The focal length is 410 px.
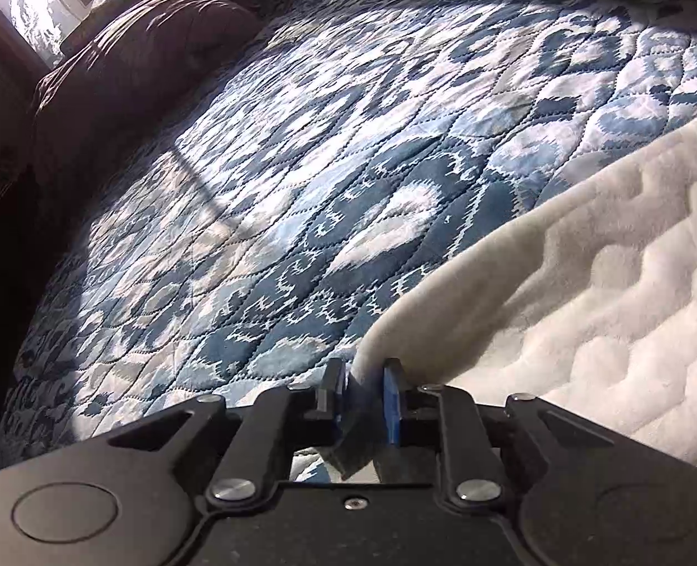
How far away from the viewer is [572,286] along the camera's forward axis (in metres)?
0.143

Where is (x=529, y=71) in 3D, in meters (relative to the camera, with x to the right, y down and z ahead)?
(0.135, -0.158, 0.259)

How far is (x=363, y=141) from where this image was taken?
311 mm

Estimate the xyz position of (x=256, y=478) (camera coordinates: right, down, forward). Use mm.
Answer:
(-16, 34, 64)

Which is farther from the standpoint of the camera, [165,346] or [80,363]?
[80,363]

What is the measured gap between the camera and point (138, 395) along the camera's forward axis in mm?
277

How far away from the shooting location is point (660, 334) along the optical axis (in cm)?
11.7

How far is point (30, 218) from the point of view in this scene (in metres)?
1.035

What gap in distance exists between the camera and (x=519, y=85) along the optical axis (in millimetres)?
255

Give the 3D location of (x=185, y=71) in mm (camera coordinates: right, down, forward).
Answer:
(-403, -512, 860)

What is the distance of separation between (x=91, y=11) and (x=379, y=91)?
142.2 centimetres

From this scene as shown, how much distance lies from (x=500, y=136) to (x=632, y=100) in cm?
9.5

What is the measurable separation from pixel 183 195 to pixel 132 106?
0.595m

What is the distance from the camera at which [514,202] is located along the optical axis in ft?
0.660

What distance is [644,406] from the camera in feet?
0.349

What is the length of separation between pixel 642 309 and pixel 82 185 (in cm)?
114.0

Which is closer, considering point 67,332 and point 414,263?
point 414,263

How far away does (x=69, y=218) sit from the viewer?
0.862 meters

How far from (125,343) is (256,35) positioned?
0.885 metres

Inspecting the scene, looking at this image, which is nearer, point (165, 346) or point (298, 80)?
point (165, 346)

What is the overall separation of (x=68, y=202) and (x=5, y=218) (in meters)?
0.354

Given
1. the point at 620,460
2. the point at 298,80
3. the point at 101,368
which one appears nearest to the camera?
the point at 620,460

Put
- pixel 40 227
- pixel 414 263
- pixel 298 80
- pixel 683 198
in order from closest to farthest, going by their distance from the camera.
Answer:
pixel 683 198 < pixel 414 263 < pixel 298 80 < pixel 40 227
